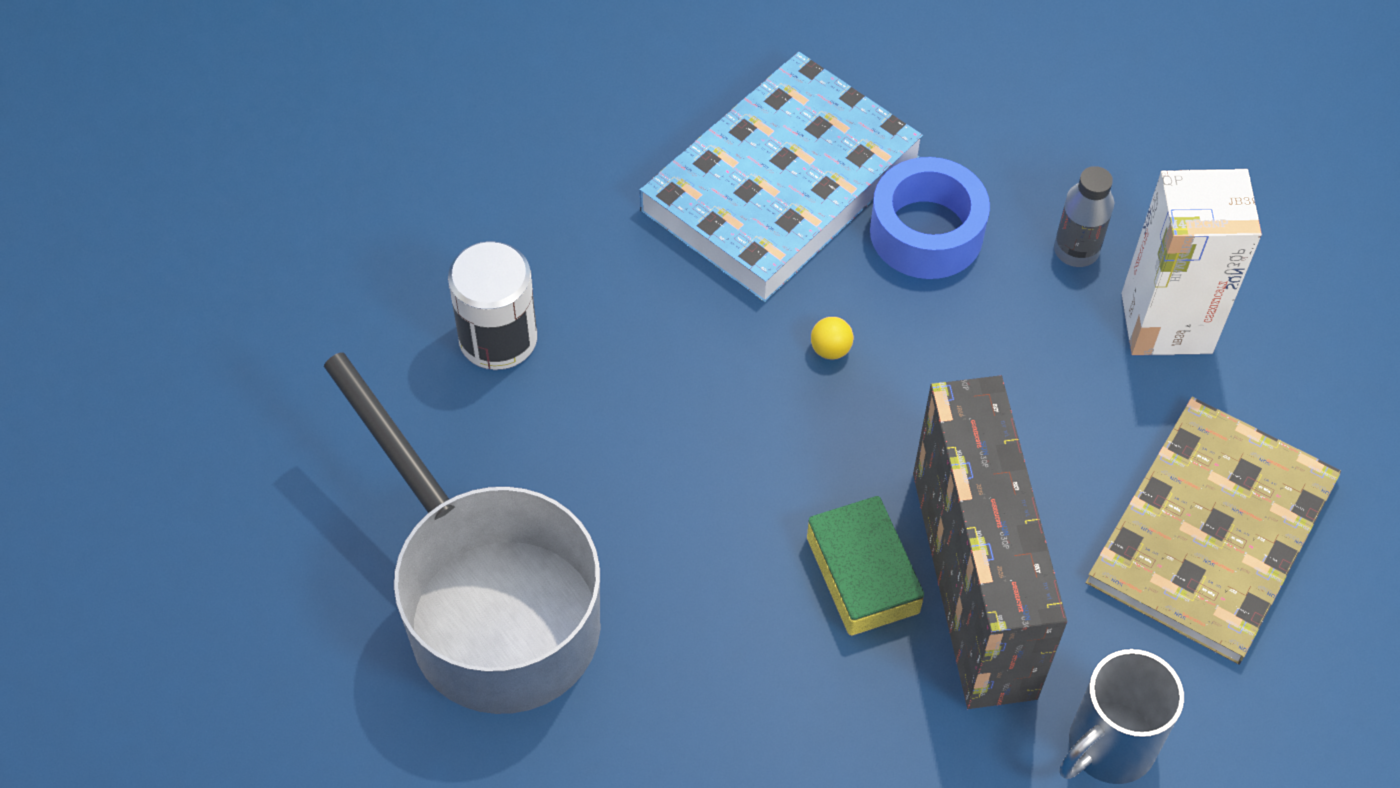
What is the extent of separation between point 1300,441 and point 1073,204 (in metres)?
0.302

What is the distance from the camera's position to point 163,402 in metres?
1.875

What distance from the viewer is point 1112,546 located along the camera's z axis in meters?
1.783

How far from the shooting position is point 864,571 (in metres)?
1.747

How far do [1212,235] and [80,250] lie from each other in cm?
106.7

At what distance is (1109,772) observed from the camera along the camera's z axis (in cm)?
166.8

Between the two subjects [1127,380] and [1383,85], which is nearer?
[1127,380]

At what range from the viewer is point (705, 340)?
75.39 inches

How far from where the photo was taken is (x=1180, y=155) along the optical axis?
203.6 cm

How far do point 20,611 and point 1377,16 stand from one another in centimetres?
148.1

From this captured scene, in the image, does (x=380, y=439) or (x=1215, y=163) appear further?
(x=1215, y=163)

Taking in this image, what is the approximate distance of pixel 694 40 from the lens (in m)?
2.111

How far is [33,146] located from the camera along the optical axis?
203.1cm

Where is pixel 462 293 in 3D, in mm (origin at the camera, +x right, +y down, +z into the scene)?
(-212, -90, 1808)

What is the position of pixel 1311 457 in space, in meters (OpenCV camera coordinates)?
(0.554, 0.058, 1.833)

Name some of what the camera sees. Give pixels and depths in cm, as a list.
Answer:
- ball (832, 338): 187.4 cm
- book (1214, 529): 179.3 cm

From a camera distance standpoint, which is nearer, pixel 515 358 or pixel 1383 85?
pixel 515 358

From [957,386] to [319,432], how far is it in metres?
0.589
